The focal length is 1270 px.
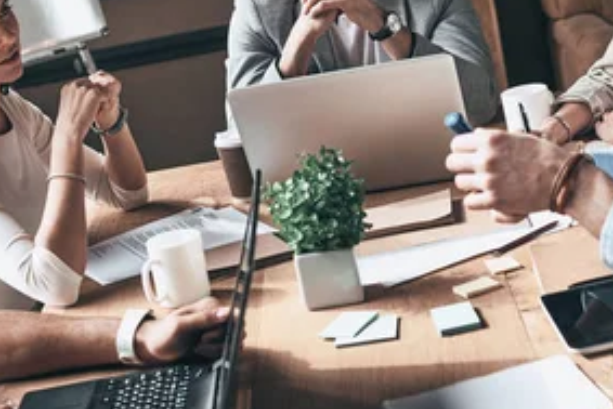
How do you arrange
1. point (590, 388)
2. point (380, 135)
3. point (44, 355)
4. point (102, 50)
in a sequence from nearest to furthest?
point (590, 388) < point (44, 355) < point (380, 135) < point (102, 50)

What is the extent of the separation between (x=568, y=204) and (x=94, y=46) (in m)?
2.86

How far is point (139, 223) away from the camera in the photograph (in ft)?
7.51

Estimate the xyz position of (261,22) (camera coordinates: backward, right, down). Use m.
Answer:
(-2.77, -0.10, -0.40)

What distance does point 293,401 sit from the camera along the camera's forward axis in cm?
142

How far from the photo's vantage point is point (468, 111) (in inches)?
99.8

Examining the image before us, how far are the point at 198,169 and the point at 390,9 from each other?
557 mm

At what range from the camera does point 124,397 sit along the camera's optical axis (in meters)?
1.49

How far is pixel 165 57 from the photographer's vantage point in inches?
163

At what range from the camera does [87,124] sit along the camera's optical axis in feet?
7.47

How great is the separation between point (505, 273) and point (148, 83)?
264cm

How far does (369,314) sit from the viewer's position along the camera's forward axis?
64.2 inches

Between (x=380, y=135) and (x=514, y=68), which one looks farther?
(x=514, y=68)

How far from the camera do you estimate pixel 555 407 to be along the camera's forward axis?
1.28m

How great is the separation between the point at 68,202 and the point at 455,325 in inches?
31.0

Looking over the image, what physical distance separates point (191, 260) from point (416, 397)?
51 cm

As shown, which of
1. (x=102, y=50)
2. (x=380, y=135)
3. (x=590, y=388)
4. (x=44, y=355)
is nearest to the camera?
(x=590, y=388)

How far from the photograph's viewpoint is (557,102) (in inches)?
95.1

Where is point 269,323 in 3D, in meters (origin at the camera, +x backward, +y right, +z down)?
(-1.67, -0.05, 0.16)

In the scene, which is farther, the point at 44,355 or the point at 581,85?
the point at 581,85

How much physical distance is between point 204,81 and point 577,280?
8.88ft

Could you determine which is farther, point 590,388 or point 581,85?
point 581,85

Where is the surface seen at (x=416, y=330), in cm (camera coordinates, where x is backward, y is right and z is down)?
(-157, 14, 15)
